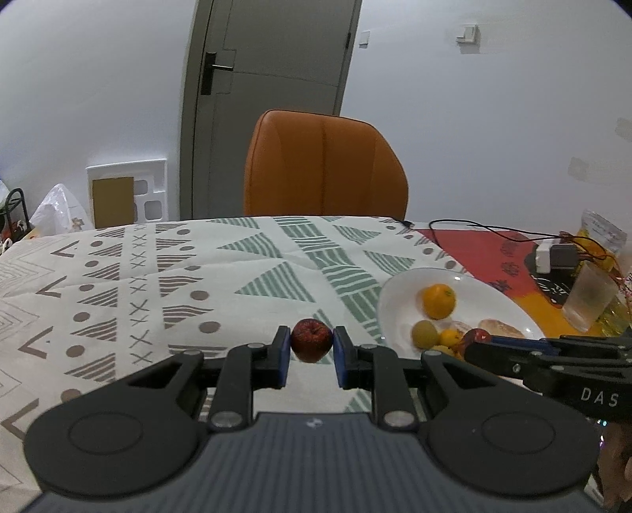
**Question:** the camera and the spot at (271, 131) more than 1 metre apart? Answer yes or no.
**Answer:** no

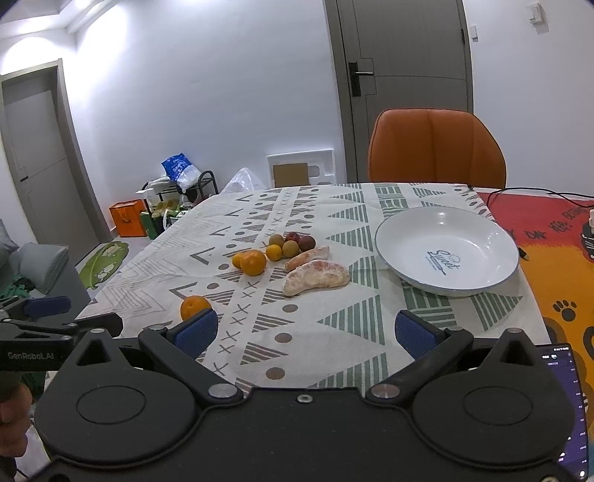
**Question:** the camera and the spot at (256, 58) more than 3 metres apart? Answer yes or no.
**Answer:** no

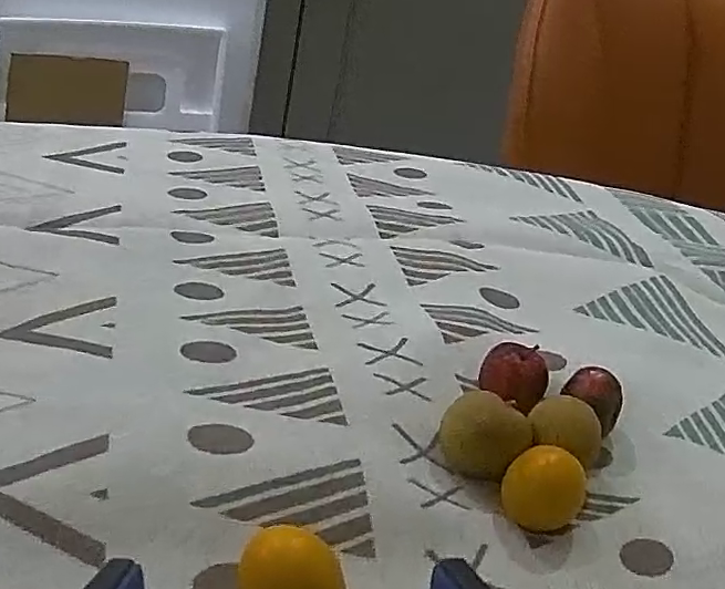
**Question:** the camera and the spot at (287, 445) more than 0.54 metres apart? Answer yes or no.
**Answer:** no

